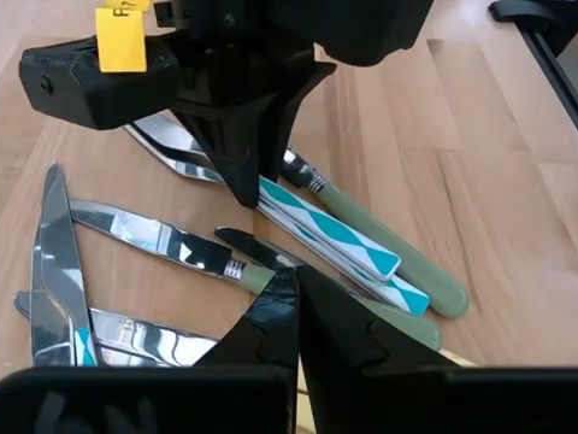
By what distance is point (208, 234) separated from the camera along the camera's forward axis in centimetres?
21.4

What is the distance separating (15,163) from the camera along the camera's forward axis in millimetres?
223

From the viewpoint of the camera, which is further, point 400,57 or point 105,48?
point 400,57

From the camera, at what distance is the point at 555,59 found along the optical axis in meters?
0.353

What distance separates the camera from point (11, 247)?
19.3cm

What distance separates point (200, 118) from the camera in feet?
0.592

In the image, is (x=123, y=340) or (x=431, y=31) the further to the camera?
(x=431, y=31)

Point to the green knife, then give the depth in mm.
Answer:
(253,271), 195 mm

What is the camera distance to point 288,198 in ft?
0.700

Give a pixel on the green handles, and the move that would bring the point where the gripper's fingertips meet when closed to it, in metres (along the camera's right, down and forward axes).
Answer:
(434, 289), offset (0.073, 0.017, 0.095)

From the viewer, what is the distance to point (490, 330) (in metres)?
0.205

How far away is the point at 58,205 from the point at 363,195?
0.585ft

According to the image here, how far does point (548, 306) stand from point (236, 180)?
179 millimetres

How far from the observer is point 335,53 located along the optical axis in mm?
139

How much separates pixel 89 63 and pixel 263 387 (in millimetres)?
117

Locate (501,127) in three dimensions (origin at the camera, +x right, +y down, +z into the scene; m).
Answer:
(0.155, -0.066, 0.298)

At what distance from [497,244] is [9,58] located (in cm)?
36.1

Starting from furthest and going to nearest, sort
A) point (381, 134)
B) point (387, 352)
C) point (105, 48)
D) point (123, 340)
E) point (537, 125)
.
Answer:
point (537, 125)
point (381, 134)
point (123, 340)
point (105, 48)
point (387, 352)

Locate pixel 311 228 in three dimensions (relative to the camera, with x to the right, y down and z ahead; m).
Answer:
(0.011, 0.006, 0.208)
